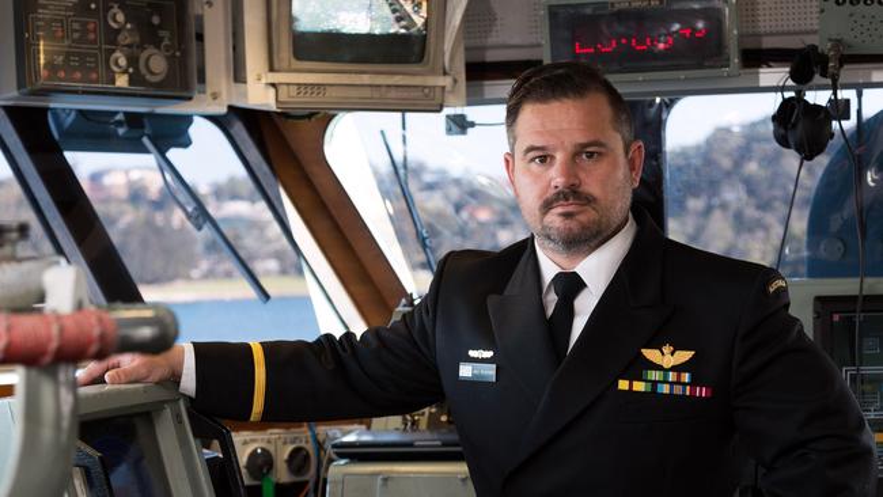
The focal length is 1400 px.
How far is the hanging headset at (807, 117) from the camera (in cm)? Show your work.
Endpoints: (808, 45), (802, 160)
Actual span: about 32.6 cm
Span in pixels = sqrt((808 - 802)^2 + (160 - 45)^2) = 115 px
Depth = focal length * actual span / span in pixels = 1400 * 32.6 / 115 = 396.9 cm
